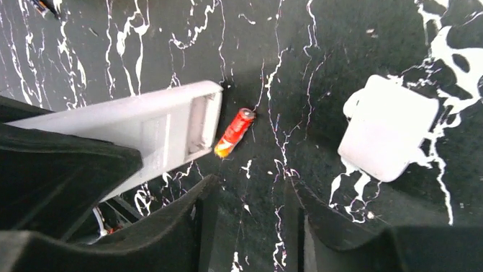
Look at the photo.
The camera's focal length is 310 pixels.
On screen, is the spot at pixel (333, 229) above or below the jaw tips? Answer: The spot at pixel (333, 229) appears below the jaw tips in the picture.
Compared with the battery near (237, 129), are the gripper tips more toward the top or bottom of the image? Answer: The gripper tips are nearer the bottom of the image than the battery near (237, 129).
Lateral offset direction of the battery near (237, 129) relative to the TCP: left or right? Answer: I'm going with left.
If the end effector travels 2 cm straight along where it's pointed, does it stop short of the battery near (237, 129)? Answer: Yes.
